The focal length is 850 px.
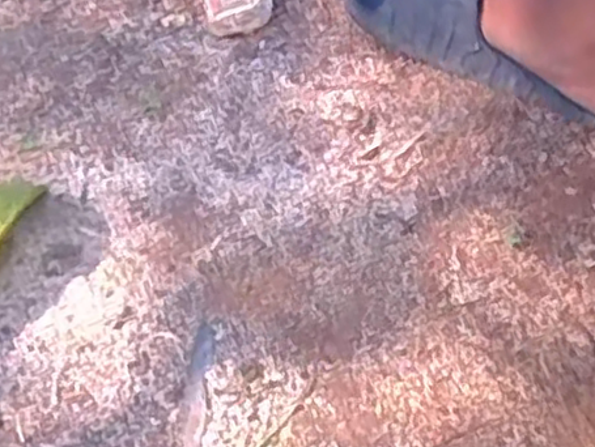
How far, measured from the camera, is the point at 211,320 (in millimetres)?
552

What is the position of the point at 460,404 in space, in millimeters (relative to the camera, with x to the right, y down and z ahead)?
(99, 108, 515)

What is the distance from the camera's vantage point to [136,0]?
2.512 ft

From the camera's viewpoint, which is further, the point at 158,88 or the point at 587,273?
the point at 158,88

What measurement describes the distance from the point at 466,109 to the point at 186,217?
0.236 m

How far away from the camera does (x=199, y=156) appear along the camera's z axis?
64.2 centimetres

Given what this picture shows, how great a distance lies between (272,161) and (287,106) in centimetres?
6.3

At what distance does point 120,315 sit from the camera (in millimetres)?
559

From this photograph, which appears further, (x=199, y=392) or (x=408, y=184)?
(x=408, y=184)

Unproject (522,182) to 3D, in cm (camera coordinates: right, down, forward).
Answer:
(16.7, -3.1, 61.9)

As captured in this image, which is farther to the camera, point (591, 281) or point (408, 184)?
point (408, 184)

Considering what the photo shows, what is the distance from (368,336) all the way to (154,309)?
0.139m

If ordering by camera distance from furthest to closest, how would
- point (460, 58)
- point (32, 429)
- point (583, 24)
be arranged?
point (460, 58)
point (583, 24)
point (32, 429)

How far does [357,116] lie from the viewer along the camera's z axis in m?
0.664

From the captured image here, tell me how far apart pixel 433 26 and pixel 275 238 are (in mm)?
223

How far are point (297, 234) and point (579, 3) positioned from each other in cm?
25.5

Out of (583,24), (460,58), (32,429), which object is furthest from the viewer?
(460,58)

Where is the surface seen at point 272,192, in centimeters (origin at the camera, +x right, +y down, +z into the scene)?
(-1.8, -2.3, 61.8)

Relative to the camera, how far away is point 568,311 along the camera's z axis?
0.552 m

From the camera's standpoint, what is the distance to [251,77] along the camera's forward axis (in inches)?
27.45

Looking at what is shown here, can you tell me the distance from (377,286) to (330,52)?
0.241 metres

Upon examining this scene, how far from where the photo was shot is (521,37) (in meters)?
0.603

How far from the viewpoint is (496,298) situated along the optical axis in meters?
0.560
